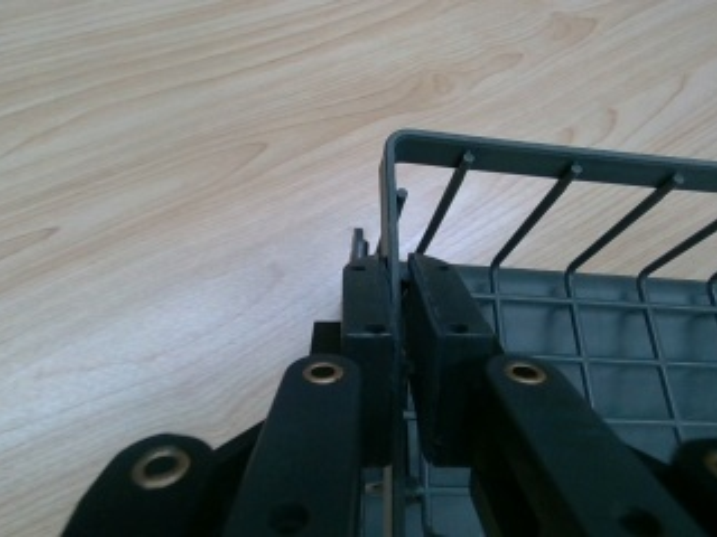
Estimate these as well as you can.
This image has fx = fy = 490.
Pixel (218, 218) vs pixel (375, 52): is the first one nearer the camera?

Yep

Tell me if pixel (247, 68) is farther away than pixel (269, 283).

Yep

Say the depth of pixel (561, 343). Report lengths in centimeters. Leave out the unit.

18.4

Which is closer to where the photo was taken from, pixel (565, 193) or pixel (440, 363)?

pixel (440, 363)

